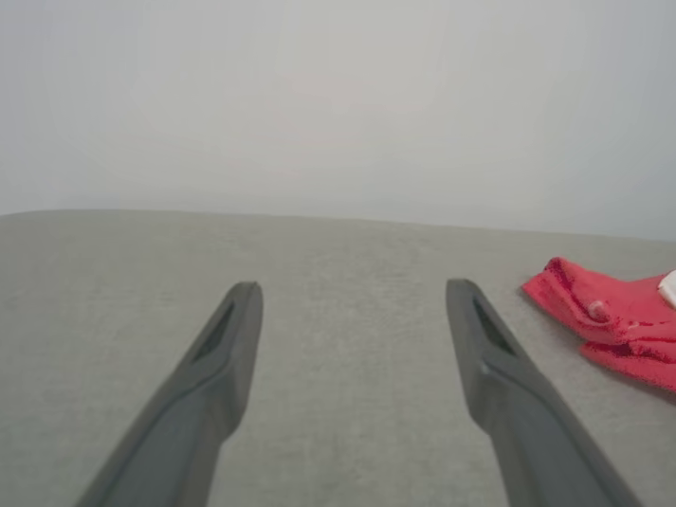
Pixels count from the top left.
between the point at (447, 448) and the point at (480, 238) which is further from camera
the point at (480, 238)

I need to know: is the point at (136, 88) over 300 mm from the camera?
yes

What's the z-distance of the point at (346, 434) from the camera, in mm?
240 mm

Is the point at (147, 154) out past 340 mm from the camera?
yes

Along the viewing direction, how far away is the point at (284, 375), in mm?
269 mm

